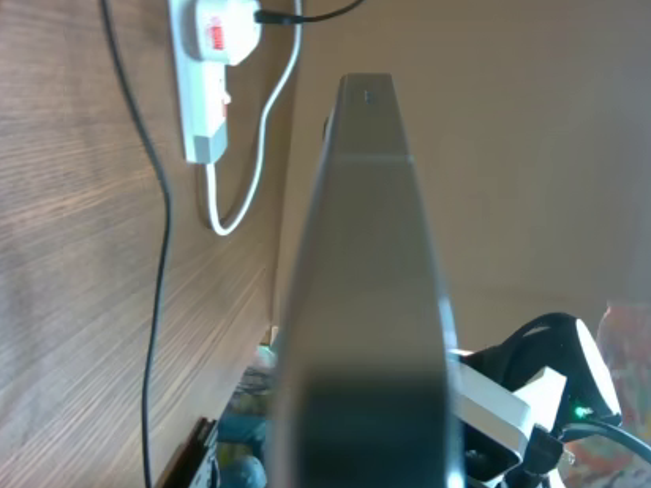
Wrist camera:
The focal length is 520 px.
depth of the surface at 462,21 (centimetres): 83.2
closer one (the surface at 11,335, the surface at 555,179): surface at 11,335
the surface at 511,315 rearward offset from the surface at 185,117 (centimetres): 53.8
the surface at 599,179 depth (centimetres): 88.1
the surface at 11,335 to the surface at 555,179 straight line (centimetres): 85.6
